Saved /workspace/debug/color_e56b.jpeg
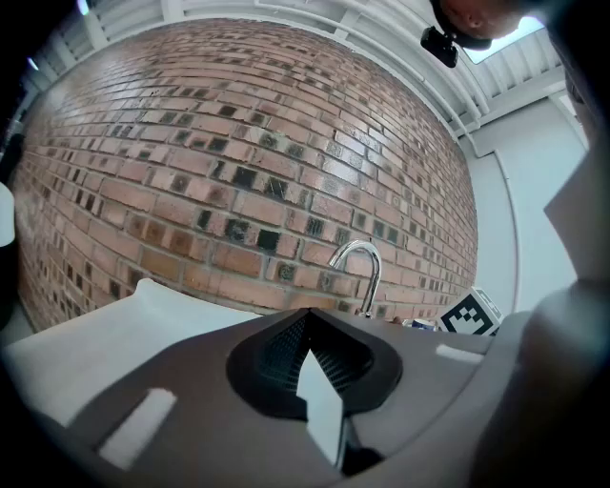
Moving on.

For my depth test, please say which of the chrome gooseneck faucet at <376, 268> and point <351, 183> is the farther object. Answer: Point <351, 183> lies farther out.
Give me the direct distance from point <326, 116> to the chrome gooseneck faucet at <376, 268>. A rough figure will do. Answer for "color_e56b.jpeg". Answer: It's about 484 mm.
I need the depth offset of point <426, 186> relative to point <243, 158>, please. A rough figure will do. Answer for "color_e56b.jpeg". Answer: Looks like 222 mm.
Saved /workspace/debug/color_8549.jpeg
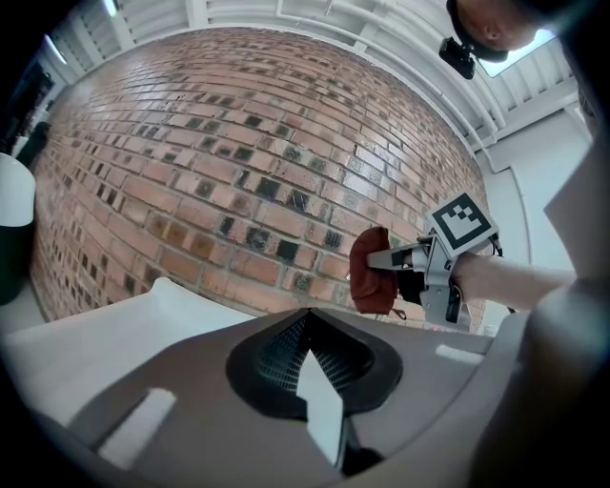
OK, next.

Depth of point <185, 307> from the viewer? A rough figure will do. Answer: Roughly 244 mm.
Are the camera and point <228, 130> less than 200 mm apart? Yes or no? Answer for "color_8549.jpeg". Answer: no
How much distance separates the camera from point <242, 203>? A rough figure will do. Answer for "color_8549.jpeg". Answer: 312 mm from the camera.
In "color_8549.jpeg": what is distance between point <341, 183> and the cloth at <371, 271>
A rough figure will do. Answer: That's roughly 259 mm.
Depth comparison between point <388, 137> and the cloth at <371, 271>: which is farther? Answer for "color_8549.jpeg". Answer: Point <388, 137> is further.
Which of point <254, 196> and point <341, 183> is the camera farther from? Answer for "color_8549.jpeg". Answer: That would be point <341, 183>.
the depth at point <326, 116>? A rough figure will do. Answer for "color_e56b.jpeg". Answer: Its depth is about 378 mm.
